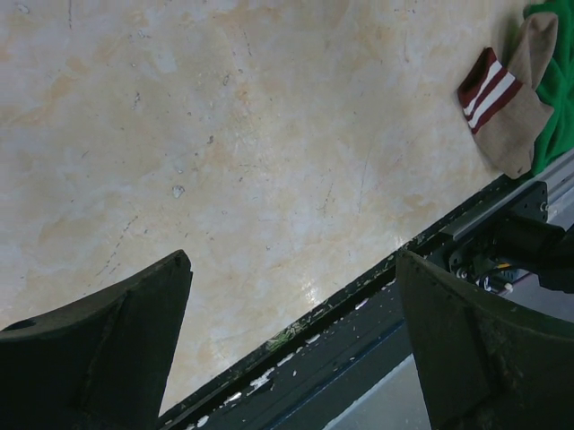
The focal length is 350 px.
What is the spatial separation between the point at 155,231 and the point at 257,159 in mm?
93

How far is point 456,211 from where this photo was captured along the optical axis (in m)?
0.41

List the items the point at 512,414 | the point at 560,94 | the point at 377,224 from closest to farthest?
the point at 512,414
the point at 377,224
the point at 560,94

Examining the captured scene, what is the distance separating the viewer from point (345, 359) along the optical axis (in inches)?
14.93

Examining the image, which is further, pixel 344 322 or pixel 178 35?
pixel 344 322

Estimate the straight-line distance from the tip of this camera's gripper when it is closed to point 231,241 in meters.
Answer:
0.14

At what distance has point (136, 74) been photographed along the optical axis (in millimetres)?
218

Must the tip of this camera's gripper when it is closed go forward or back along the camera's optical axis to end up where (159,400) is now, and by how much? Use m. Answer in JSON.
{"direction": "back", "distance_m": 0.033}

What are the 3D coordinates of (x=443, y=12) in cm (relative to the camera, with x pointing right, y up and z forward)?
(14.1, 18.9, 32.2)

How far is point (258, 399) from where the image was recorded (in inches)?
13.20

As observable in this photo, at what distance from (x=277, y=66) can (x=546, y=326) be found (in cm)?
24.1

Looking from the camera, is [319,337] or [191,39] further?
[319,337]

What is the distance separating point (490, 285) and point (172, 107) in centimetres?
45.9

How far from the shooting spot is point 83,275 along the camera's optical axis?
23.4 cm

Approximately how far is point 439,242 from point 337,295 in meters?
0.14

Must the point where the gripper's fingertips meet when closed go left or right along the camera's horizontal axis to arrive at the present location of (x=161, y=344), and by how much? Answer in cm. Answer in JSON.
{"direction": "left", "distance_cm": 4.5}

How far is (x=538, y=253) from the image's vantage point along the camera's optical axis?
38.7cm

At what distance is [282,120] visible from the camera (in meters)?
0.27

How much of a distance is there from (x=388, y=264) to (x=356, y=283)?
4.5 cm

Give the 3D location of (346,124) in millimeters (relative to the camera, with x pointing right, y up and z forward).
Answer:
(48, 79, 304)

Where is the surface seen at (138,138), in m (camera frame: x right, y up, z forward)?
(-0.100, 0.051, 0.229)

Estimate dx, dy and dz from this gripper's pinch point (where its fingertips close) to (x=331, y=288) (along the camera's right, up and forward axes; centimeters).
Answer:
(3.8, -5.2, 19.6)

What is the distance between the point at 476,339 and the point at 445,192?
1.108 ft

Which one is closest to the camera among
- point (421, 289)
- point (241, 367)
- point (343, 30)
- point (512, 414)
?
point (512, 414)

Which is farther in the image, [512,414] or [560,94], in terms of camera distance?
[560,94]

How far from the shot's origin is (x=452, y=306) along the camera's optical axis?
3.74 inches

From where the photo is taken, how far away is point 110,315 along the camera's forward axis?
0.09 meters
